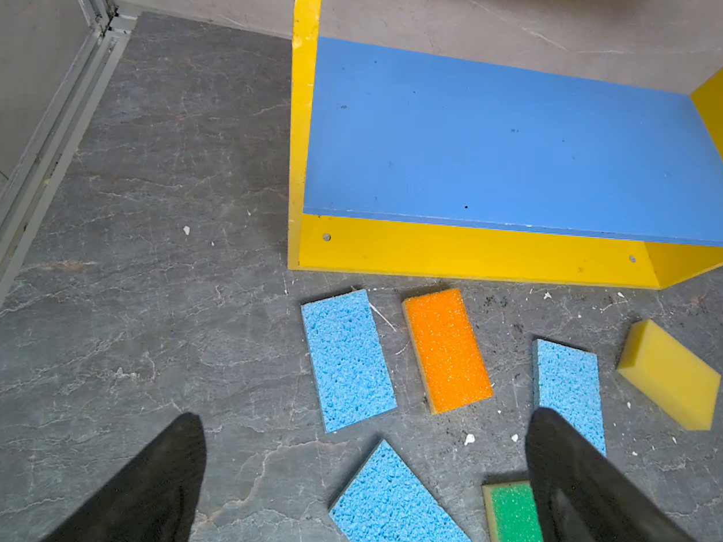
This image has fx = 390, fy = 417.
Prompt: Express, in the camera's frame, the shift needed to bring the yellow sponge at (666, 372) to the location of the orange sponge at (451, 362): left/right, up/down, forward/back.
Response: left 25.8 cm, up 2.3 cm and back 3.2 cm

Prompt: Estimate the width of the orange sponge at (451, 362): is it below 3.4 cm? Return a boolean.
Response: false

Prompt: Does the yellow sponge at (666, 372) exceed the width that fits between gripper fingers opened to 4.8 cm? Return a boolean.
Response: true

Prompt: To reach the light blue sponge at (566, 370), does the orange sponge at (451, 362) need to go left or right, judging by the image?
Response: right

